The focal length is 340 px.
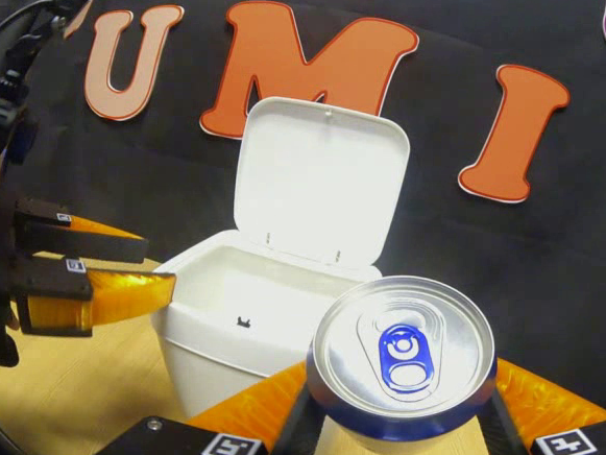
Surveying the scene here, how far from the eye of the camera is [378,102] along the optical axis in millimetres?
520

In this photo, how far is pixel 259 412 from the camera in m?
0.10

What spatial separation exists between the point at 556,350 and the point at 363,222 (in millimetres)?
621

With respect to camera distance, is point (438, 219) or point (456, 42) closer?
point (456, 42)

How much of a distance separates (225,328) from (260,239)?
7.76 inches

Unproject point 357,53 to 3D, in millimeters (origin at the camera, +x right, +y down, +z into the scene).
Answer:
(74, -332, 490)

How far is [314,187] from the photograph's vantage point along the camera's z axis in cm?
37.1

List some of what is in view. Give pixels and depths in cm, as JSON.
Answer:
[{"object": "pop can", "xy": [401, 359], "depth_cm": 9.5}, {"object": "bin", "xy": [235, 328], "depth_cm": 23.0}]

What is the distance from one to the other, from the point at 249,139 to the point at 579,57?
23.82 inches

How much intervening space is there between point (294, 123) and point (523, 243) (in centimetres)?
53.1

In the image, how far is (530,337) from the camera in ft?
1.99

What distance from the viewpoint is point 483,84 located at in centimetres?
46.5

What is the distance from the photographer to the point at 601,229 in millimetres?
477

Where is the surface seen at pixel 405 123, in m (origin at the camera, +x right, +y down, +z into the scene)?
(0.170, -0.205, 0.531)

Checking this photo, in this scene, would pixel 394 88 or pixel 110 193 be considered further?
pixel 110 193

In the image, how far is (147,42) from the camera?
0.55m

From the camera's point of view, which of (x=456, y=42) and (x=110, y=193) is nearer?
(x=456, y=42)

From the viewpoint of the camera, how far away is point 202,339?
0.24m
